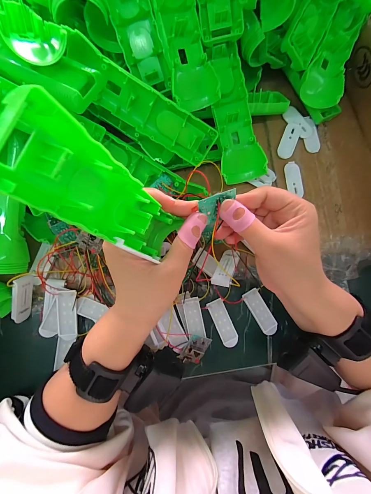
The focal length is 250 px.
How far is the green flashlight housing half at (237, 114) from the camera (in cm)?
28.2
